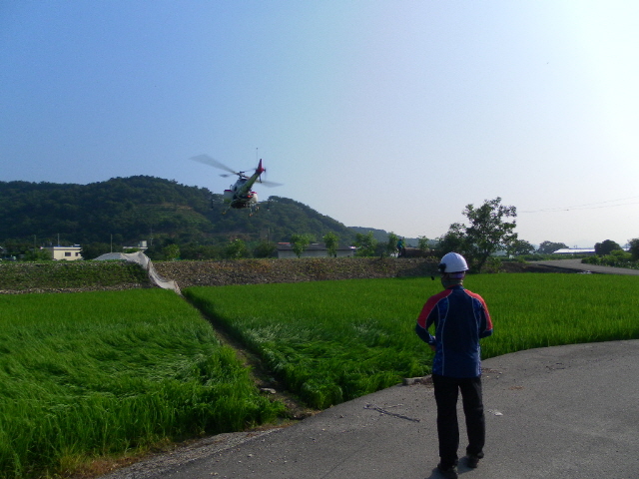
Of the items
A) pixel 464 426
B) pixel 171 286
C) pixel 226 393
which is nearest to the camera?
pixel 464 426

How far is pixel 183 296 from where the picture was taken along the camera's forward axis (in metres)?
18.8

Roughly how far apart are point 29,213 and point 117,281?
67959 mm

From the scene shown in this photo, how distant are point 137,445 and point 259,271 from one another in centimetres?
2170

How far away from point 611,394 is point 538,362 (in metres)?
1.57

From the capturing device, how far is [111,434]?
431 cm

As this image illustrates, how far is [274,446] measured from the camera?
4.04 metres

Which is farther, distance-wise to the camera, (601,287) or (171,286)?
(171,286)

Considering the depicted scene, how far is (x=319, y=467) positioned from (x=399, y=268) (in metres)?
26.2

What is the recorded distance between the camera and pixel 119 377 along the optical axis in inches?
222

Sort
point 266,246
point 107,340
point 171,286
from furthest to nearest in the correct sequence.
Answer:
1. point 266,246
2. point 171,286
3. point 107,340

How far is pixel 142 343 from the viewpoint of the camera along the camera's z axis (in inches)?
299

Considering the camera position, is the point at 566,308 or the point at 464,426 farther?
the point at 566,308

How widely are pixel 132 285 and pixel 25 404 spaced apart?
1835 cm

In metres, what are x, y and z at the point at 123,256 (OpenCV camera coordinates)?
(-11.00, 0.98, 25.42)

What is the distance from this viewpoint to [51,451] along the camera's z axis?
4.00m

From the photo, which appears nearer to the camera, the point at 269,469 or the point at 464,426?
the point at 269,469

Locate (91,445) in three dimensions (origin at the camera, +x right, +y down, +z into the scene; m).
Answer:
(-2.10, 1.90, 4.18)

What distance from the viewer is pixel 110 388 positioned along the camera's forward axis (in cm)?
528

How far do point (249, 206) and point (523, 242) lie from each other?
18782 millimetres

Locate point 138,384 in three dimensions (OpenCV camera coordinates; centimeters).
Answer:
(-214, 172, 536)

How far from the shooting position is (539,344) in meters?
7.79

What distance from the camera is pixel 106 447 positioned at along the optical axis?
13.9ft
